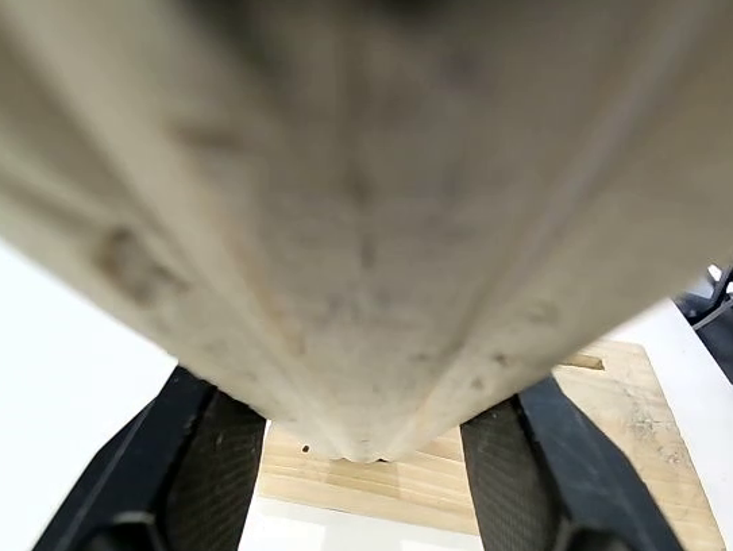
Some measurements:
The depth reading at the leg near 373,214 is 4 centimetres.
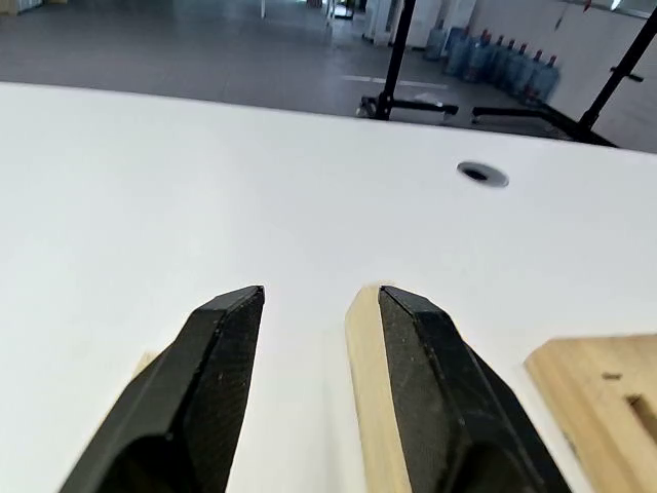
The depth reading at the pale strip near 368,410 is 15 centimetres.
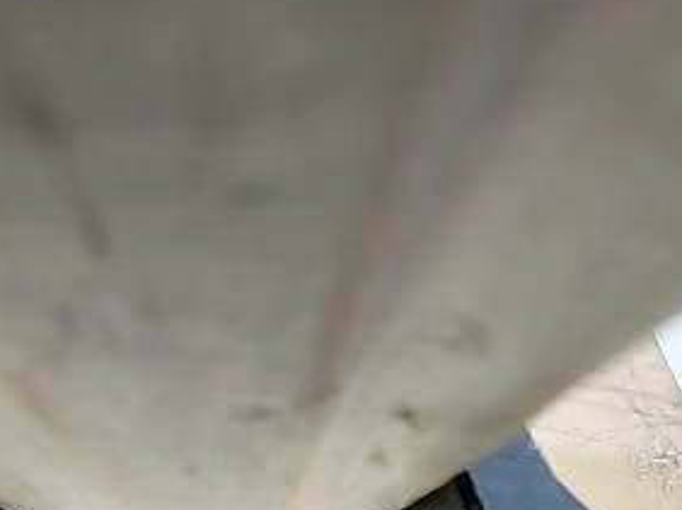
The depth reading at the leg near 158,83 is 3 centimetres.
